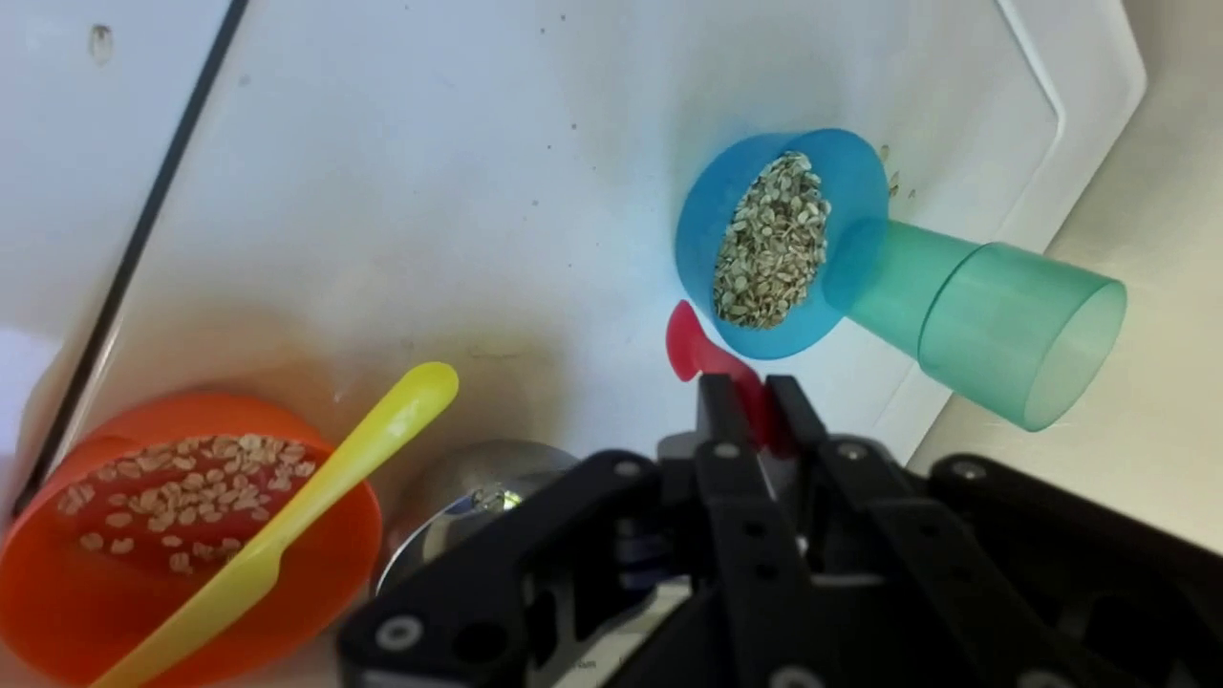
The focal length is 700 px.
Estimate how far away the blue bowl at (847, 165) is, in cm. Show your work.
True size ≈ 11.6 cm
Edge pixels: (782, 134), (782, 356)
Apparent size = 356 - 134 = 222 px
Distance = focal length × true size / apparent size = 700 × 11.6 / 222 = 36.6 cm
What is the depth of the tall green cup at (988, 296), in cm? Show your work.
True size ≈ 7.7 cm
Edge pixels: (942, 382), (1014, 248)
Apparent size = √((1014 - 942)² + (382 - 248)²) = 152 px
Distance = focal length × true size / apparent size = 700 × 7.7 / 152 = 35.5 cm
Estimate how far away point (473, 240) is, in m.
0.297
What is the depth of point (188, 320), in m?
0.253
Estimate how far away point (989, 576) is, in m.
0.088
